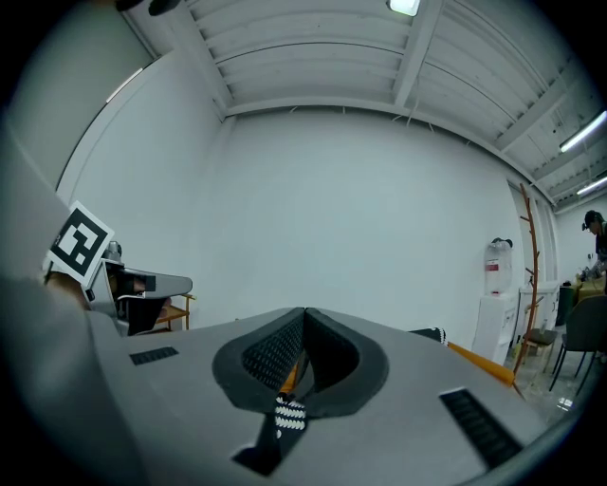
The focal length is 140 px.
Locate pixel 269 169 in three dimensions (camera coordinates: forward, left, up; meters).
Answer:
(1.230, 0.315, 0.630)

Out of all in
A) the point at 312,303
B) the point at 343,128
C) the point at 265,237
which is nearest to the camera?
the point at 312,303

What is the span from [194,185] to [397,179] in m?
1.910

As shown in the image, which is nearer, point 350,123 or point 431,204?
point 431,204

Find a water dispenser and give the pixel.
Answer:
(498, 284)

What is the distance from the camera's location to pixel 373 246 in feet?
3.256

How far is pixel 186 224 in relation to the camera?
43.51 inches

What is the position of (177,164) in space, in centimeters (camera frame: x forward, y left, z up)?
(92.5, 109.9, 63.8)

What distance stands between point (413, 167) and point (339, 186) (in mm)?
818

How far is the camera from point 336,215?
1.073 meters

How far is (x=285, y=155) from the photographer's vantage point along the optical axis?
1.251 m

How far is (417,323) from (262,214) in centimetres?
149.9

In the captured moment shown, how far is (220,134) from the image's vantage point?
133.8cm

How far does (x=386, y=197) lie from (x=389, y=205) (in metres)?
0.070

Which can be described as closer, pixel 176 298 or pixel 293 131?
pixel 176 298

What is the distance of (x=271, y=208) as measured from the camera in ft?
3.733

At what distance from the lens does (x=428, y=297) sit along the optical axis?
33.60 inches

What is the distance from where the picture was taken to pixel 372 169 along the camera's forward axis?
1137 mm
